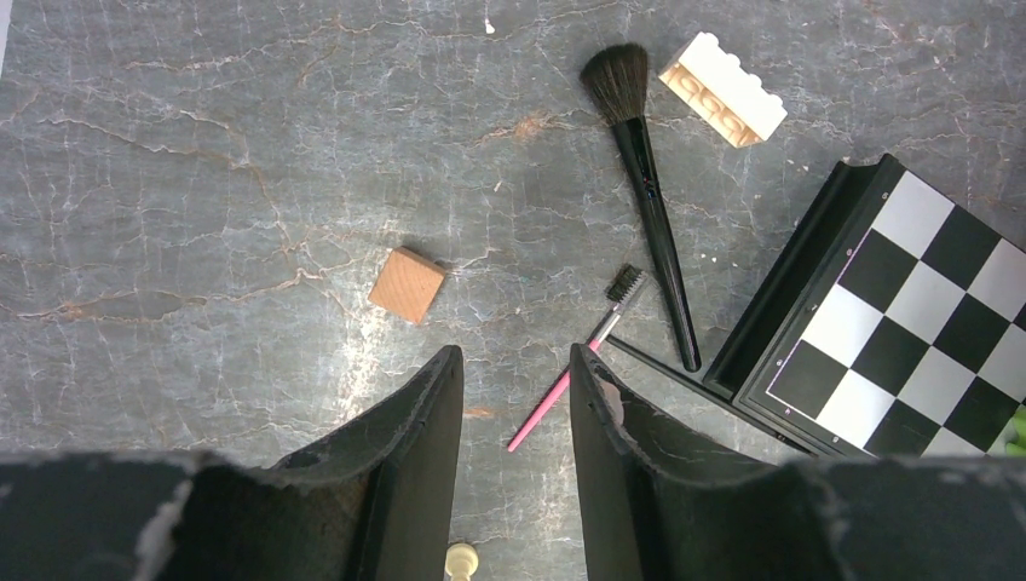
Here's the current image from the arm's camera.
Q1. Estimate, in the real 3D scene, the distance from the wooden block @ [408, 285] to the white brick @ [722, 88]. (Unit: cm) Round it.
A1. 19 cm

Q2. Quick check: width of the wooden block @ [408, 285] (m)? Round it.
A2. 0.03 m

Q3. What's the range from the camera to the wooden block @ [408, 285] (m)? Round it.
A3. 0.27 m

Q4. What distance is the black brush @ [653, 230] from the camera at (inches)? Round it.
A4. 12 in

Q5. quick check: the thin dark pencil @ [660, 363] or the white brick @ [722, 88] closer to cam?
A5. the white brick

